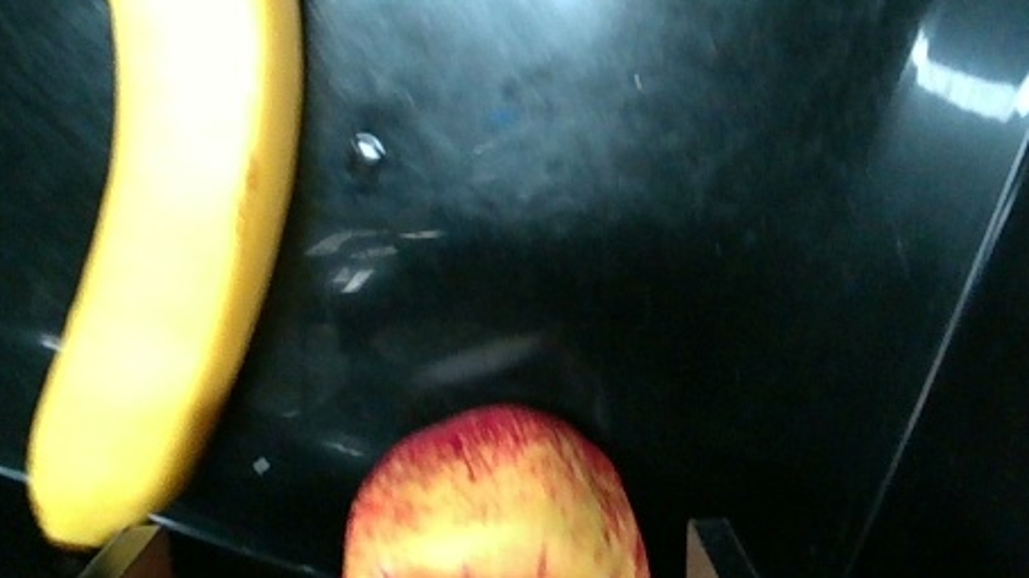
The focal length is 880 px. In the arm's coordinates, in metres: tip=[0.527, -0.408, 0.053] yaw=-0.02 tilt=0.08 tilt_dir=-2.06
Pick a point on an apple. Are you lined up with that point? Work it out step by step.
Apple: at (495, 570)
Spot straight below the gripper: (436, 531)
Offset right in the image ≈ 0.011 m
Offset up in the image ≈ -0.005 m
Image right, in the arm's axes = (cos(yaw), sin(yaw)) = (cos(-0.02), sin(-0.02)) = (1.000, -0.020)
Image up, in the arm's axes = (-sin(yaw), cos(yaw)) = (0.020, 1.000)
Move = offset right * image right + offset up * image up = 0.011 * (1.000, -0.020) + (-0.005) * (0.020, 1.000) = (0.011, -0.005) m
Goal = tip + move = (0.527, -0.408) + (0.011, -0.005) = (0.538, -0.413) m
Length of the move = sqrt(0.011^2 + (-0.005)^2) = 0.012 m
Lined up (within 0.02 m)? 0.012 < 0.02, so yes
